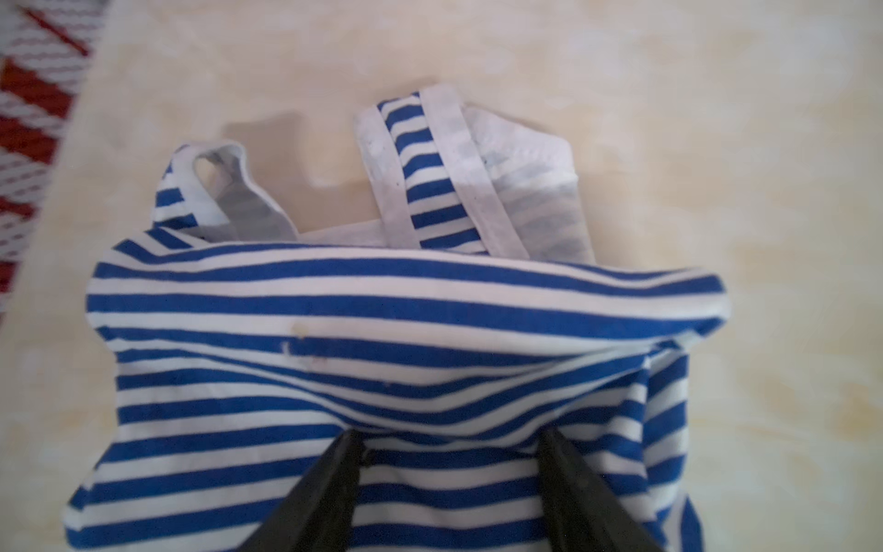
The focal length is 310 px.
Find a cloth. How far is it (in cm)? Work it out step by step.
Pixel: (216, 328)
Edges: (88, 319), (725, 319)
Span in pixels = 725 - 88 = 637 px
True span ≈ 15.9 cm
Distance = focal length · true span / span in pixels = 310 · 15.9 / 637 = 7.7 cm
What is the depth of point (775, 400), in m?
0.097
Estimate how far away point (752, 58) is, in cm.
11.7
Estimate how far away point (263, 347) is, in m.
0.077
